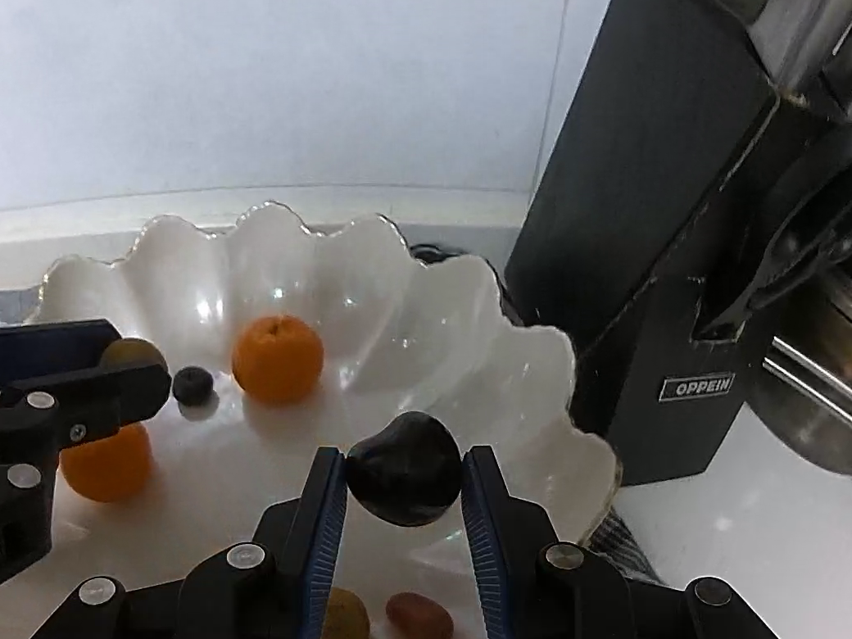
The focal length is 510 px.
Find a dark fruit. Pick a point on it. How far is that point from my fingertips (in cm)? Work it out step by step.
Where the fingertips would meet: pixel (408, 463), depth: about 12.9 cm
Dark fruit: pixel (403, 472), depth: about 11.5 cm
Ahead = object depth - fingertip depth = 11.5 - 12.9 = -1.4 cm
Right of the fingertips: about -0.1 cm
Down from the fingertips: about -0.2 cm
Distance = sqrt(ahead^2 + right^2 + down^2) = sqrt((-1.4)^2 + (-0.1)^2 + (-0.2)^2) = 1.4 cm
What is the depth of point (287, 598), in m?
0.072
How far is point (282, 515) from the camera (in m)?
0.094
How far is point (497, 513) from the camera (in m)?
0.093
